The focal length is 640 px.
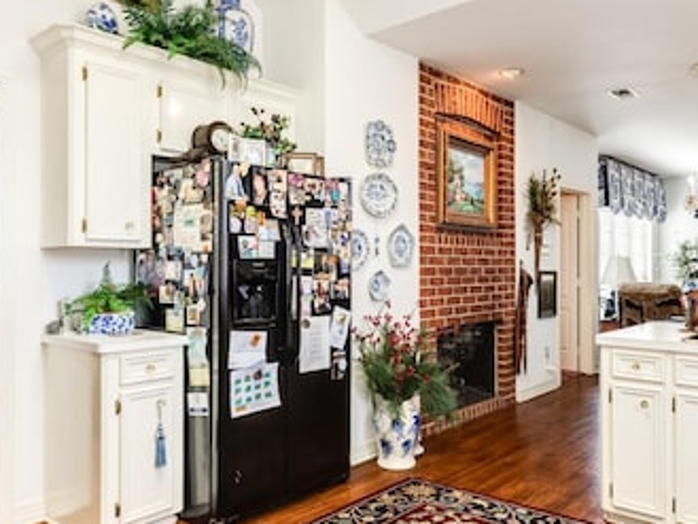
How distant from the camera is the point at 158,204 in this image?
3160mm

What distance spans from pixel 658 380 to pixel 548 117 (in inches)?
142

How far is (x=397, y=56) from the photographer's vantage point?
13.7 feet

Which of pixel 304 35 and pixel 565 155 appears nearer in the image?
pixel 304 35

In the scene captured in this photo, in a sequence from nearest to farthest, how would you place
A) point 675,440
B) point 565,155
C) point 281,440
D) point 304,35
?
point 675,440 < point 281,440 < point 304,35 < point 565,155

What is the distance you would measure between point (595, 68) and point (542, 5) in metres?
1.29

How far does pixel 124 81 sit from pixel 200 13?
0.60 meters

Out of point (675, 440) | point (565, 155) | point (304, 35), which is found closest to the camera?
point (675, 440)

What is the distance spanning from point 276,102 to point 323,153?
0.41 meters

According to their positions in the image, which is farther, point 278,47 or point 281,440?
point 278,47

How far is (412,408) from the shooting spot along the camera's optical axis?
378 centimetres

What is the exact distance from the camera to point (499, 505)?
3.10m

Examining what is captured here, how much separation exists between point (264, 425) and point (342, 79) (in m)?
2.04

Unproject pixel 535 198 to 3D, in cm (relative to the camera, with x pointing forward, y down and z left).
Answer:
(550, -56, -164)

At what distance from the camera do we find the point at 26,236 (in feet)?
10.0

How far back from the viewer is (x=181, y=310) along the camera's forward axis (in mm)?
2996

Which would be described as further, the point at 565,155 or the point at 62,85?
the point at 565,155

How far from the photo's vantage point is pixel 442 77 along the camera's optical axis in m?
4.56

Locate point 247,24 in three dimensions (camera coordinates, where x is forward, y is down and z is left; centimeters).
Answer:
(353, -131, 55)

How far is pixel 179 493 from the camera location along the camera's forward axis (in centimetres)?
298

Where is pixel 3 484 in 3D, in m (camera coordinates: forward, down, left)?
(2.98, 1.01, 1.57)

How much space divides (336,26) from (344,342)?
6.08 ft

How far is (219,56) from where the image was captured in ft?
10.9
